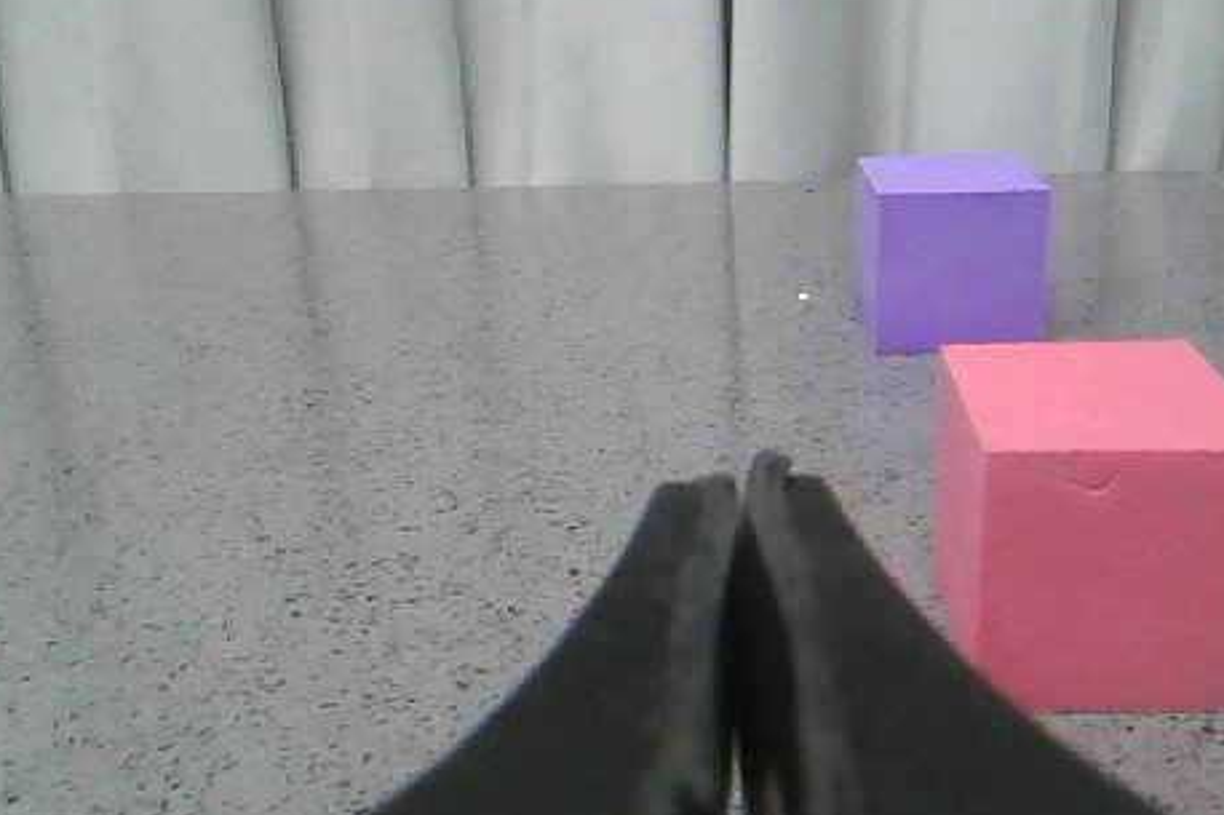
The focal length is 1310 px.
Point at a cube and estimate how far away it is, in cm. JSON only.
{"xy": [1113, 482], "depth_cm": 25.9}
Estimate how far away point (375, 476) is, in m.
0.389
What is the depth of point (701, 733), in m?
0.077
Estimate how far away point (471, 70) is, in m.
0.724
